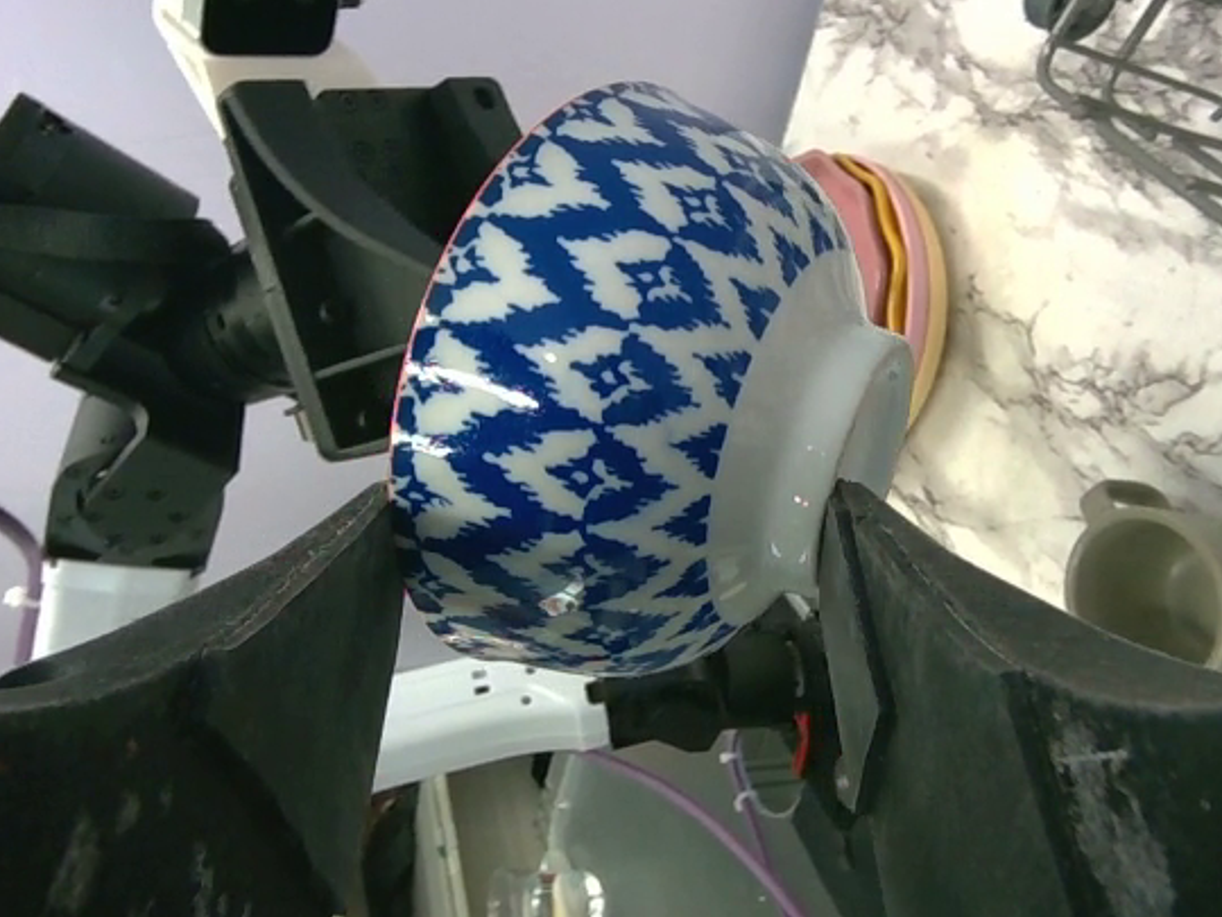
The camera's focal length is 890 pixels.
Prompt: Does the grey-beige mug near (1186, 585) have to move left or right to be centred horizontally in the picture?
Response: left

Prompt: Is the measured width of the blue-white patterned bowl near (648, 370) above 12 centimeters? Yes or no?
Response: no

Prompt: Given the blue-white patterned bowl near (648, 370), is the grey-beige mug near (1186, 585) left or right of it in the image?
Response: right

Prompt: With the blue-white patterned bowl near (648, 370) as the reference, is the grey-beige mug near (1186, 585) down or up on screen?
Response: down

Prompt: is the blue-white patterned bowl near (648, 370) closer to the camera than the grey-beige mug near (1186, 585) or farther? one word please
Response: closer

